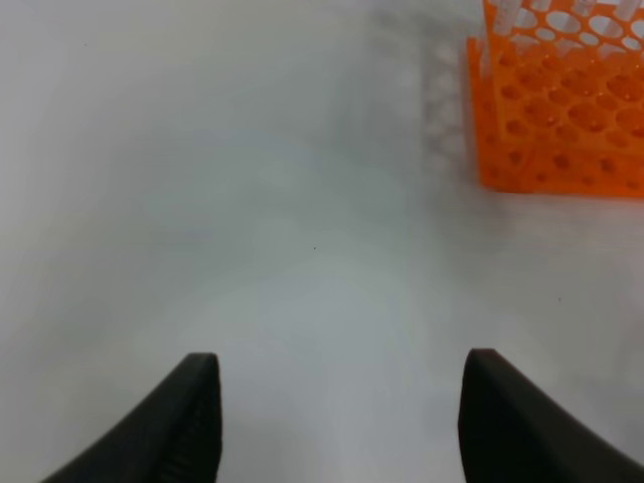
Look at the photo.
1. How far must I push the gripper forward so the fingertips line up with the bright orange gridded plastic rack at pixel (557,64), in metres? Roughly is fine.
approximately 0.39 m
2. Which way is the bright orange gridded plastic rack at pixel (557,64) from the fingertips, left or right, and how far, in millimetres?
right: 178 mm
